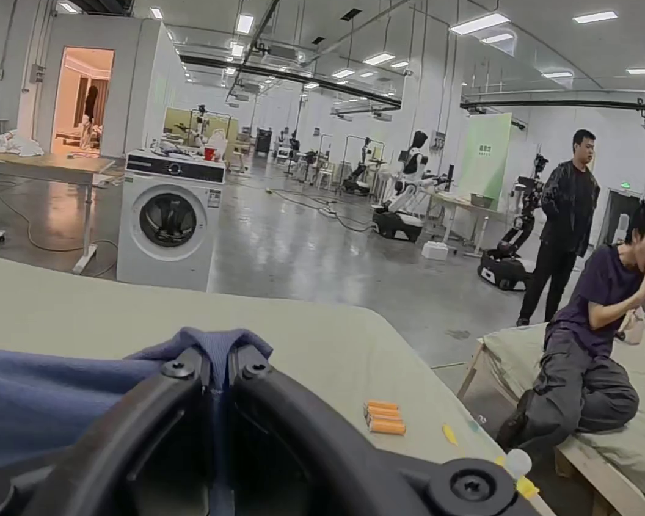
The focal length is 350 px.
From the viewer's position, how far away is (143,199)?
5.921ft

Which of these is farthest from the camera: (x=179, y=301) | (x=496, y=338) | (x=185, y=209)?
(x=185, y=209)

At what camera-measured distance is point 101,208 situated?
10.901 ft

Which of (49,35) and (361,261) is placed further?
(49,35)

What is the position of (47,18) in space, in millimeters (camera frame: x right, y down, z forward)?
(-4979, -4481, 3928)

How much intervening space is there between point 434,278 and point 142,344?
335.2cm

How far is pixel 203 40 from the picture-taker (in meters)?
6.989

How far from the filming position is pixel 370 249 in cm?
420.5

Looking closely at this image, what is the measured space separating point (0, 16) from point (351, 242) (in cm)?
736.9

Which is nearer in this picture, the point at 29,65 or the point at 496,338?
the point at 496,338

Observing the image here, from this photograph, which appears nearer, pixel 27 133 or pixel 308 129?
pixel 27 133

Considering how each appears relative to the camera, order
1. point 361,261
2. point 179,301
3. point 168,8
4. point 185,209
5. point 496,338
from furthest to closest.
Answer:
point 168,8 → point 361,261 → point 185,209 → point 496,338 → point 179,301

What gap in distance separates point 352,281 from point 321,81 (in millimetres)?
5923

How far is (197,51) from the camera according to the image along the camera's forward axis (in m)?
7.038

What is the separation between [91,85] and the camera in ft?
17.166

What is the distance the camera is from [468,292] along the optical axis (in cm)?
342.9

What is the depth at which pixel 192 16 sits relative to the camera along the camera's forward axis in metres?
6.636

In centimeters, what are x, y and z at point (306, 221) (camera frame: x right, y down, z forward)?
(-22.6, -50.9, 494.5)

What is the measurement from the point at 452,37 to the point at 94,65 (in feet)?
24.873

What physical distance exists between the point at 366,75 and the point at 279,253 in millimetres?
6606

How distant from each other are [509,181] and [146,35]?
6833 millimetres

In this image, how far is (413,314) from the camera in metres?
2.701

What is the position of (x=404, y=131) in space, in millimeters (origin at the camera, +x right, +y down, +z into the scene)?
(1804, -2527, 6875)
